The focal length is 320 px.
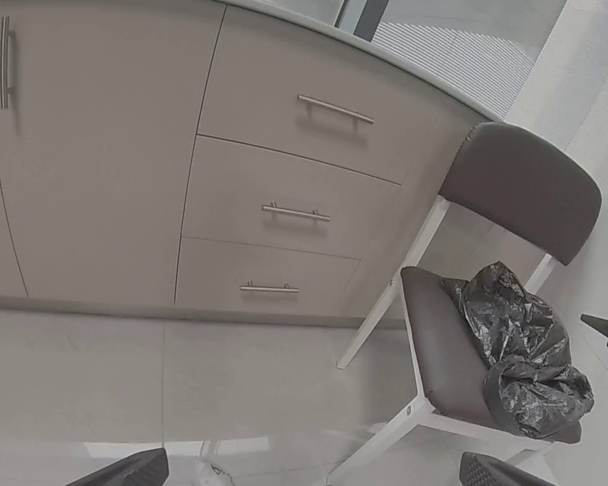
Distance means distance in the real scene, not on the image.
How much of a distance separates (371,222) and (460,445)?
756mm

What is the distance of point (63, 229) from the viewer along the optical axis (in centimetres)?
56.9

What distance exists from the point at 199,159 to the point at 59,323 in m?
0.607

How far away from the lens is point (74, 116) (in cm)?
46.1

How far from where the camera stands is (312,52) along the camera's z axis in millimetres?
509

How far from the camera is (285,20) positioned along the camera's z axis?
1.524ft

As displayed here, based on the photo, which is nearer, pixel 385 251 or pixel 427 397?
pixel 427 397

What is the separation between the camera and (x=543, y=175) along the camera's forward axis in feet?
1.849

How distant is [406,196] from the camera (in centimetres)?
74.2

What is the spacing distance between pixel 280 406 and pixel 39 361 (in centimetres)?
63.2

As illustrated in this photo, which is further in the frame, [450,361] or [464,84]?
[464,84]

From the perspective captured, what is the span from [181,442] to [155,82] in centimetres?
71.0

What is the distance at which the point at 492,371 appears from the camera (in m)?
0.404

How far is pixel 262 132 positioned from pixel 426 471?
0.933m

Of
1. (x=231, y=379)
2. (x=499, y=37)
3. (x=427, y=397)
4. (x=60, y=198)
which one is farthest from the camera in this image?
(x=499, y=37)

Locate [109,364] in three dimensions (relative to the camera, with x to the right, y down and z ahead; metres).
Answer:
(-0.491, 0.287, 0.685)

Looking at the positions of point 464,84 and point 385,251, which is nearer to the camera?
point 385,251

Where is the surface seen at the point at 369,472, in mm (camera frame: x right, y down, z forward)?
(169, 572, 662)

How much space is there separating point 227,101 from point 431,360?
0.534 meters

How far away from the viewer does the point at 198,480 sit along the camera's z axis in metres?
0.484

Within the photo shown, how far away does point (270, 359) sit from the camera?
87.3 cm

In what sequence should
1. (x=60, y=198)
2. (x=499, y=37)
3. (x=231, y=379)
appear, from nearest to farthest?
(x=60, y=198), (x=231, y=379), (x=499, y=37)

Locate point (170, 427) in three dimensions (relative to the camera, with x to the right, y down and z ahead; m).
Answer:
(-0.308, 0.408, 0.612)
